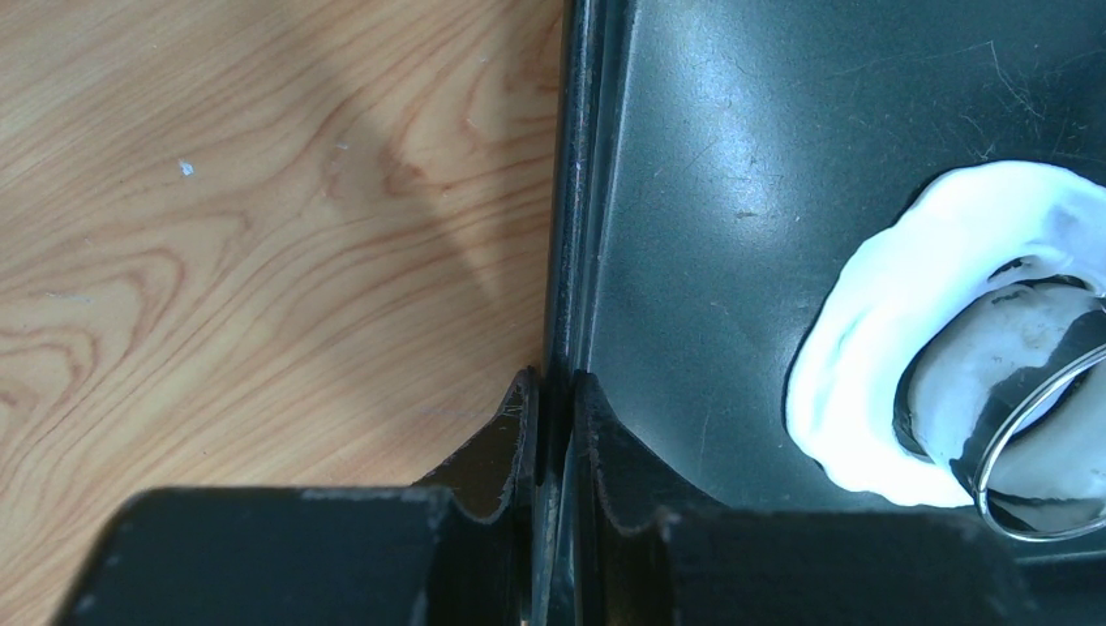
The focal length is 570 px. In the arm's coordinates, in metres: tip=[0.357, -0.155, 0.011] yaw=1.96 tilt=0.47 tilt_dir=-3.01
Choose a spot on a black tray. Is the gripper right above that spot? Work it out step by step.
Black tray: pixel (774, 118)
Spot straight below the gripper: (556, 376)
Offset right in the picture ≈ 0.050 m
Offset up in the picture ≈ 0.067 m
Picture right, in the arm's axes = (cos(yaw), sin(yaw)) = (cos(1.96), sin(1.96)) = (-0.379, 0.925)
Picture up, in the arm's axes = (-sin(yaw), cos(yaw)) = (-0.925, -0.379)
Move = offset right · picture right + offset up · picture up = 0.050 · (-0.379, 0.925) + 0.067 · (-0.925, -0.379) = (-0.081, 0.021) m
New position = tip + move = (0.357, -0.155) + (-0.081, 0.021) = (0.276, -0.134) m
Distance to move = √((-0.081)² + 0.021²) = 0.084 m
Lined up (within 0.02 m)? 0.084 ≥ 0.02, so no
